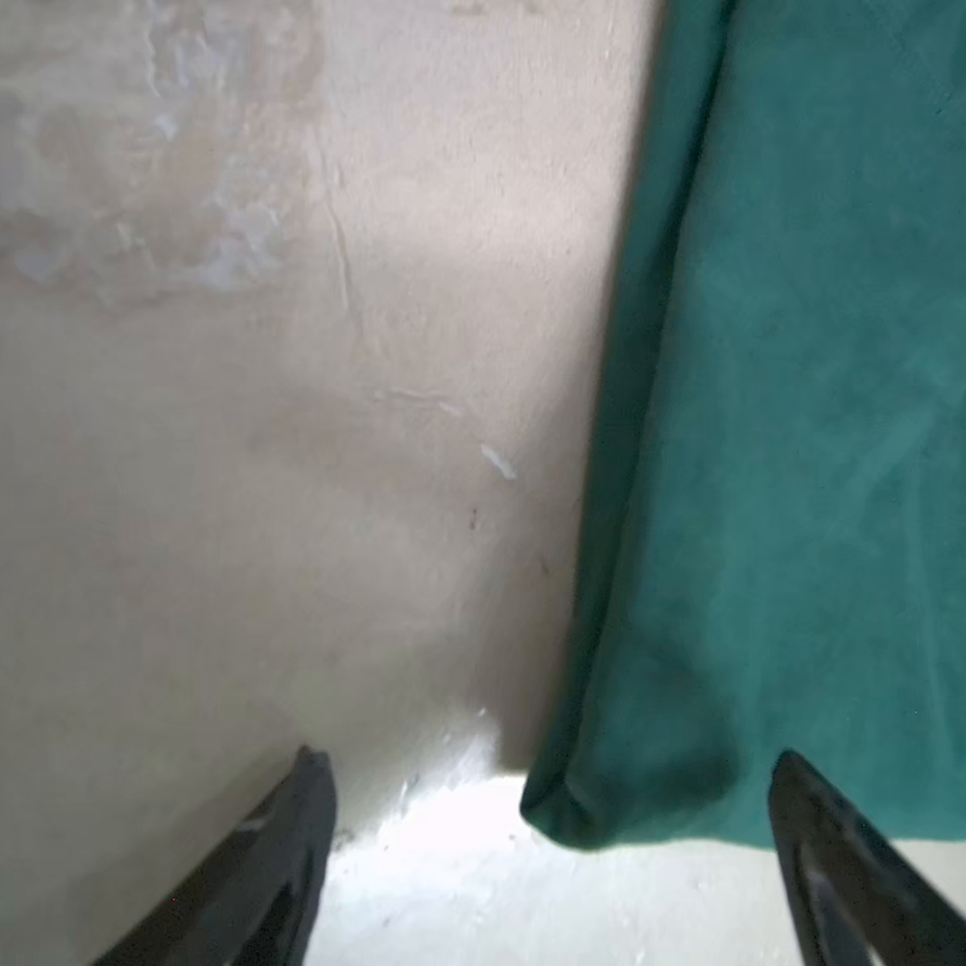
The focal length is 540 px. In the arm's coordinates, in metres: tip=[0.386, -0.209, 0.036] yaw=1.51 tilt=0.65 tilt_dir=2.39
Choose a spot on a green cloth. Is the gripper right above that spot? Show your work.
Green cloth: at (906, 437)
Where the gripper would land: (505, 729)
Error right in the picture ≈ 0.098 m
Error up in the picture ≈ 0.059 m
Picture right, in the arm's axes = (cos(yaw), sin(yaw)) = (cos(1.51), sin(1.51)) = (0.061, 0.998)
Picture up, in the arm's axes = (-sin(yaw), cos(yaw)) = (-0.998, 0.061)
Move = error right · picture right + error up · picture up = 0.098 · (0.061, 0.998) + 0.059 · (-0.998, 0.061) = (-0.053, 0.101) m
Goal = tip + move = (0.386, -0.209) + (-0.053, 0.101) = (0.333, -0.108) m
Length of the move = √((-0.053)² + 0.101²) = 0.114 m
Lined up (within 0.02 m)? 0.114 ≥ 0.02, so no
